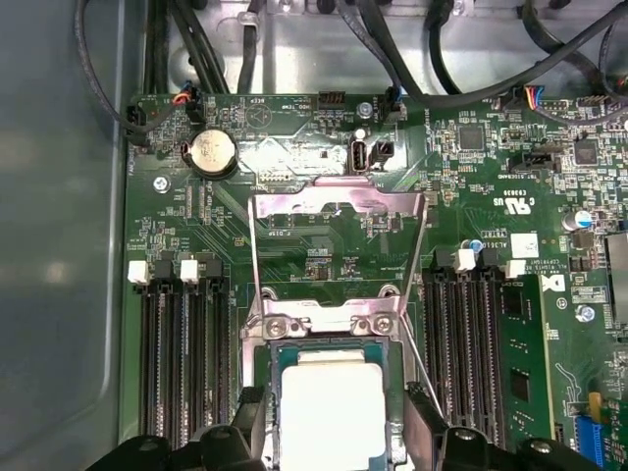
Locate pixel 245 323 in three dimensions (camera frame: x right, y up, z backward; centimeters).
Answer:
(-2.9, -3.6, -17.0)

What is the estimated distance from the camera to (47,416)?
12.1 cm

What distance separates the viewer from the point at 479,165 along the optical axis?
187 mm

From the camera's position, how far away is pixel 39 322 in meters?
0.12

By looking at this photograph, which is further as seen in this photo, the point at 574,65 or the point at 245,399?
the point at 574,65

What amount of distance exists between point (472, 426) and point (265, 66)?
0.20 m

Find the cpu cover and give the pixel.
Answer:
(338, 208)

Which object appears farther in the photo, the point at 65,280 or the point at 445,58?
the point at 445,58

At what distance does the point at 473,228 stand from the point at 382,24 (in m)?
0.10

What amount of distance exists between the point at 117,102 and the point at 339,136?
0.10m

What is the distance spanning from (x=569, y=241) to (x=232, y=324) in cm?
16.3

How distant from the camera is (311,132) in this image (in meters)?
0.18

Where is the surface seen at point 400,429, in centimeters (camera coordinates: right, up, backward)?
(3.8, -8.1, -16.5)

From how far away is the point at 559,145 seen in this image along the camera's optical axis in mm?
190

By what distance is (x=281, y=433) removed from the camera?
0.16 m

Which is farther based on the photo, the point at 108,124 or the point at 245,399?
the point at 108,124

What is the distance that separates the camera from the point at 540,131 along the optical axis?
0.627 ft

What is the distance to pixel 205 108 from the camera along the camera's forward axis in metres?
0.18
